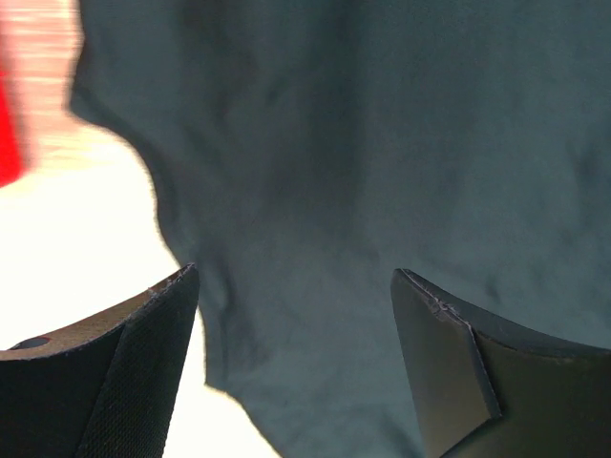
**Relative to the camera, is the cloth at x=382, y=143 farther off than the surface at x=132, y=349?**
Yep

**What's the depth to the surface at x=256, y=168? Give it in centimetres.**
The surface at x=256, y=168 sits 19.3 cm from the camera.

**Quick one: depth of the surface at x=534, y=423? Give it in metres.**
From the lens, the surface at x=534, y=423 is about 0.064 m away.

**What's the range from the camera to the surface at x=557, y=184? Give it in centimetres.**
In this image, the depth of the surface at x=557, y=184 is roughly 17.2 cm.

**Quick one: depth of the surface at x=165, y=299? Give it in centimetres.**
Measured from the camera, the surface at x=165, y=299 is 11.0 cm away.

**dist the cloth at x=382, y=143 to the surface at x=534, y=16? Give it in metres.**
Straight-line distance, the cloth at x=382, y=143 to the surface at x=534, y=16: 0.076 m.

